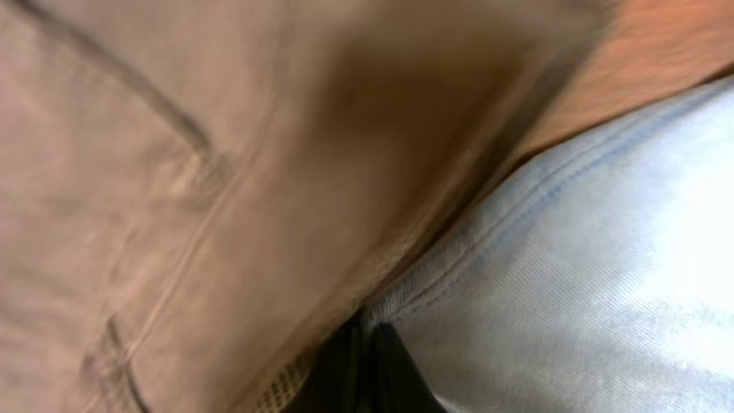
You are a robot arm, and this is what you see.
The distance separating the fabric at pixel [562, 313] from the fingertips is 0.070 m.
